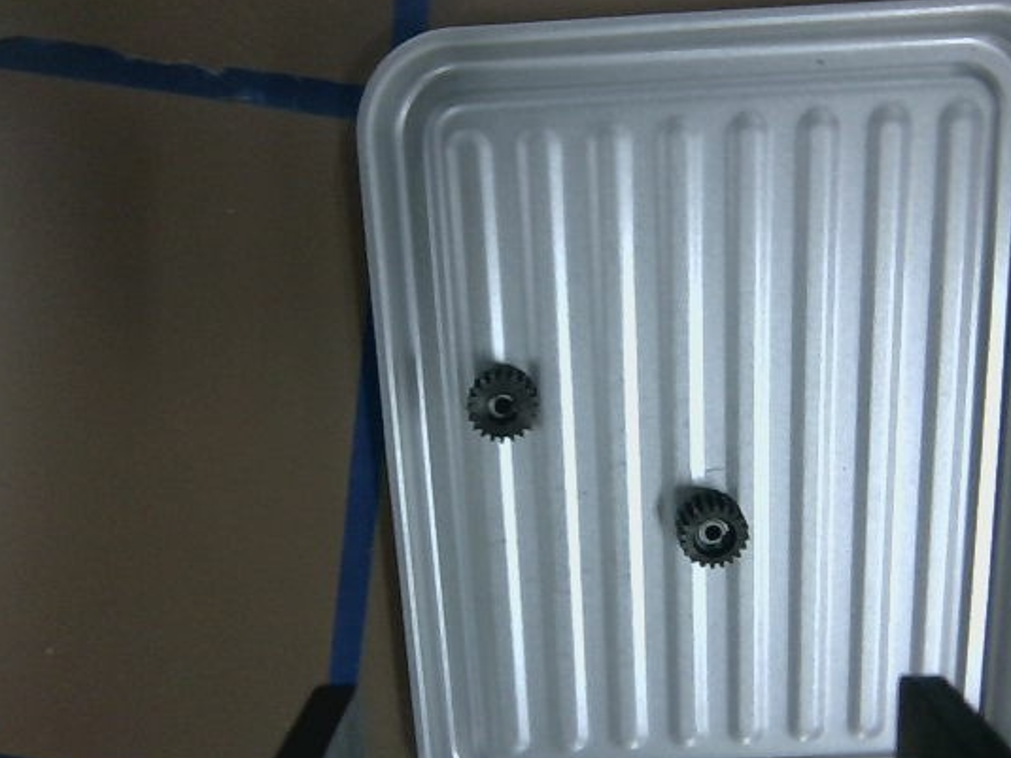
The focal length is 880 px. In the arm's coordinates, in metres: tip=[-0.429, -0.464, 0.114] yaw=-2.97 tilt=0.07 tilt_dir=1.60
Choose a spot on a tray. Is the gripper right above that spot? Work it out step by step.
Tray: pixel (401, 157)
Spot straight below the gripper: (601, 498)
Error right in the image ≈ -0.056 m
Error up in the image ≈ 0.106 m
Image right, in the arm's axes = (cos(yaw), sin(yaw)) = (cos(-2.97), sin(-2.97)) = (-0.985, -0.171)
Image up, in the arm's axes = (-sin(yaw), cos(yaw)) = (0.171, -0.985)
Move = error right × image right + error up × image up = -0.056 × (-0.985, -0.171) + 0.106 × (0.171, -0.985) = (0.073, -0.095) m
New position = tip + move = (-0.429, -0.464) + (0.073, -0.095) = (-0.356, -0.559) m
Distance to move = √(0.073² + (-0.095)²) = 0.120 m
Lined up (within 0.02 m)? 0.120 ≥ 0.02, so no
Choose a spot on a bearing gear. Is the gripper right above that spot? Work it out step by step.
Bearing gear: pixel (707, 528)
Spot straight below the gripper: (601, 498)
Error right in the image ≈ 0.033 m
Error up in the image ≈ -0.009 m
Image right, in the arm's axes = (cos(yaw), sin(yaw)) = (cos(-2.97), sin(-2.97)) = (-0.985, -0.171)
Image up, in the arm's axes = (-sin(yaw), cos(yaw)) = (0.171, -0.985)
Move = error right × image right + error up × image up = 0.033 × (-0.985, -0.171) + (-0.009) × (0.171, -0.985) = (-0.034, 0.003) m
New position = tip + move = (-0.429, -0.464) + (-0.034, 0.003) = (-0.463, -0.461) m
Distance to move = √((-0.034)² + 0.003²) = 0.034 m
Lined up (within 0.02 m)? 0.034 ≥ 0.02, so no
